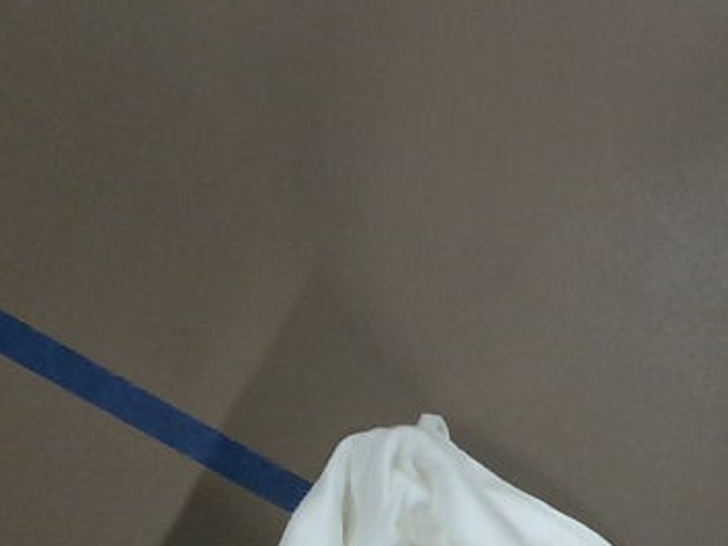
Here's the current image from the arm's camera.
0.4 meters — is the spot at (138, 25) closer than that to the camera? yes
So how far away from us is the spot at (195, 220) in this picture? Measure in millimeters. 276 millimeters
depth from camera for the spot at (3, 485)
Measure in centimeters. 25.6 centimeters
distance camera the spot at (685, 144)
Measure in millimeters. 312 millimeters
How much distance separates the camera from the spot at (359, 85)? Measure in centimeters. 29.2 centimeters
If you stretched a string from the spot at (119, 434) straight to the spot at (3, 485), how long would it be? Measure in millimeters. 32 millimeters
